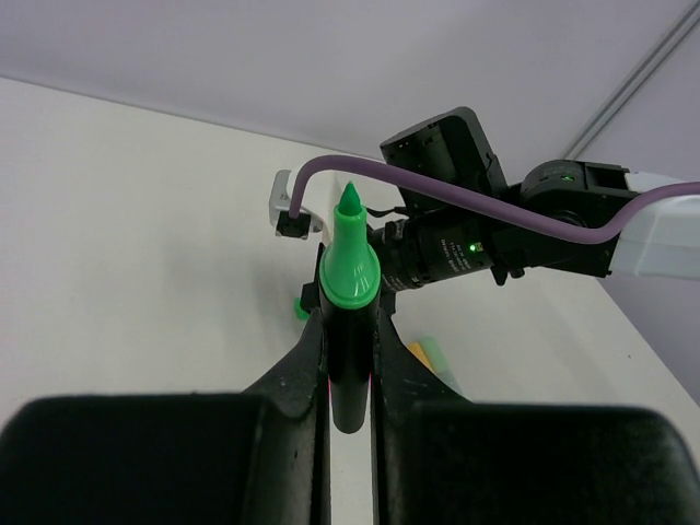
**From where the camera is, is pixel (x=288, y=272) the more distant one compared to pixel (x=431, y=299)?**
no

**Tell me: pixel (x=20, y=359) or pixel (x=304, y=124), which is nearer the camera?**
pixel (x=20, y=359)

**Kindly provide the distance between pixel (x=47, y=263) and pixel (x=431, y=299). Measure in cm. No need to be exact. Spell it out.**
forty-three centimetres

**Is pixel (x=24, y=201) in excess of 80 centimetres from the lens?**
no

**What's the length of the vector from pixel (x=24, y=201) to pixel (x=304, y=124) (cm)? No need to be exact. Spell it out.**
forty-three centimetres

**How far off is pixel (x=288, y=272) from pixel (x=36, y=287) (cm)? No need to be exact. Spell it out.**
twenty-four centimetres

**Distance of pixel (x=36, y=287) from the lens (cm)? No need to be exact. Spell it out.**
thirty-six centimetres

